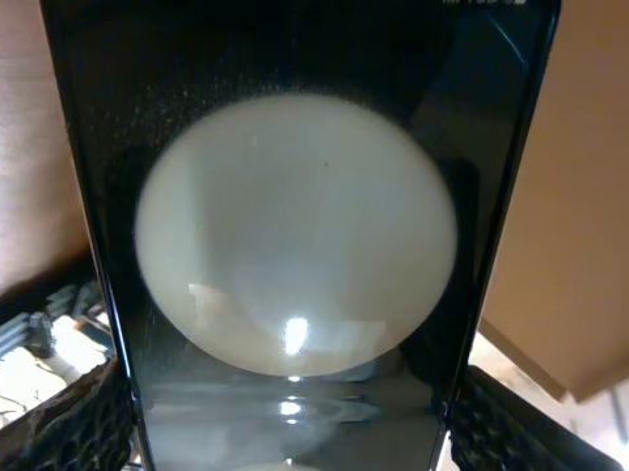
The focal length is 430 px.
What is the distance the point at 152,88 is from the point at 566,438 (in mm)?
85

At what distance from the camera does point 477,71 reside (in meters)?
0.07

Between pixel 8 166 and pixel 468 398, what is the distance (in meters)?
0.28

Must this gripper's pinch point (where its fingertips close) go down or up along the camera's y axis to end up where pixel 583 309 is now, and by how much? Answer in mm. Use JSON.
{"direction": "down", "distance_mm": 108}

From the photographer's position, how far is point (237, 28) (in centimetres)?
6.4

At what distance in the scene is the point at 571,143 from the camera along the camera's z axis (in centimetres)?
73.2

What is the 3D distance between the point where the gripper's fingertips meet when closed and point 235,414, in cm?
1.6

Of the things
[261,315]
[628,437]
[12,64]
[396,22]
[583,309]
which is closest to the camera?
[396,22]

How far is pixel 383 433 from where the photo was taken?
10.1 centimetres

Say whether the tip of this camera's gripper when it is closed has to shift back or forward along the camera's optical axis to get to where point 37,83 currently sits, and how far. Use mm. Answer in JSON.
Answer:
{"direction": "forward", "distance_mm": 127}

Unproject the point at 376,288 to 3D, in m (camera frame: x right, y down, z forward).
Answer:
(0.012, 0.010, 0.084)

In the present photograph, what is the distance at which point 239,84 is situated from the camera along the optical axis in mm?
67

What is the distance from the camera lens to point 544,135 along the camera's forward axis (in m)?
0.74

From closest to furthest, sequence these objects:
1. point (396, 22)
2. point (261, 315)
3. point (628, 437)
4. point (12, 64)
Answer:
point (396, 22)
point (261, 315)
point (12, 64)
point (628, 437)

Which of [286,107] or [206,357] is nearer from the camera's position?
[286,107]

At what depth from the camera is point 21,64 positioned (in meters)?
0.21

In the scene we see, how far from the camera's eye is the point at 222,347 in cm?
8.8

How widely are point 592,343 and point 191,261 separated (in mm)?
972

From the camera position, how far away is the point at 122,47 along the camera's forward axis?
64mm

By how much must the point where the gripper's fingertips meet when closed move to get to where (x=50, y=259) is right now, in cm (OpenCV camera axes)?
(-22.3, -1.3, 26.1)

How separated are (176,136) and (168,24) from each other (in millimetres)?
17

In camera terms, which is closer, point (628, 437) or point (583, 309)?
point (583, 309)

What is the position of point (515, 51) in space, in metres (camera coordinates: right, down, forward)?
(0.032, -0.029, 0.068)

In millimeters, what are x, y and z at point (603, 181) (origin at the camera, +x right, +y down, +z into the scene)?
(490, -92, 735)

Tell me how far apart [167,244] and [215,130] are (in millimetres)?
23

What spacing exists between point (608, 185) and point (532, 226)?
13.7cm

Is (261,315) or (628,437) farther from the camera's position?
(628,437)
